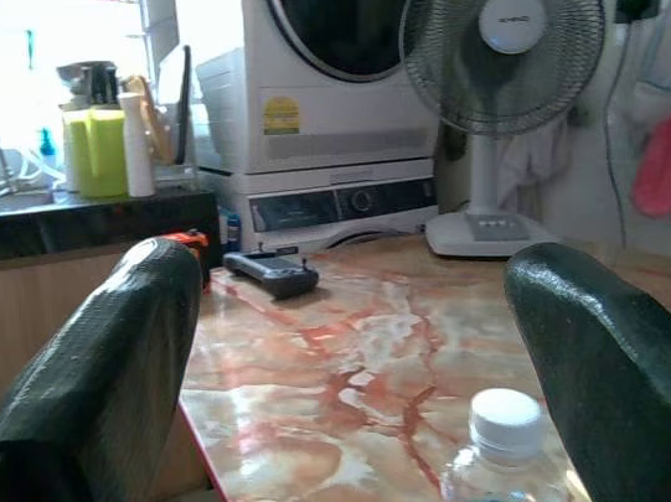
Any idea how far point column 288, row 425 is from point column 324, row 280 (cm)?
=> 40.0 centimeters
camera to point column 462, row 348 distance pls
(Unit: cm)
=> 57.3 centimeters
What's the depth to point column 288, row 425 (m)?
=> 0.445 meters
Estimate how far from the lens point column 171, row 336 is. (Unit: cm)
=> 8.4 centimeters
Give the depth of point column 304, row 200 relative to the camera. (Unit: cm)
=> 121.1 centimeters
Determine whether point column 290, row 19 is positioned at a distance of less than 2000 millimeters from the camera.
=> yes
